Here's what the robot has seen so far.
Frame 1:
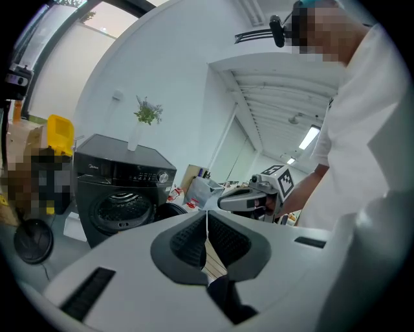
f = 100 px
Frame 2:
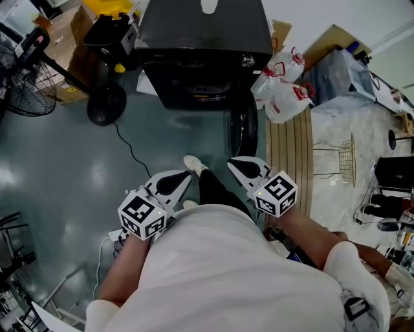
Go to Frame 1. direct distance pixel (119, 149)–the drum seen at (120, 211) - 48 cm
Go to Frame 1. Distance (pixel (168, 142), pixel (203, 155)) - 83 cm
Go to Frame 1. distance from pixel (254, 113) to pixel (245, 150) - 171 cm
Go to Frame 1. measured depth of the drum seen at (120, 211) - 58 cm
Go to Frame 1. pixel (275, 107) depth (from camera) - 175 cm
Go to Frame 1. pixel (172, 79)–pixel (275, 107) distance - 212 cm
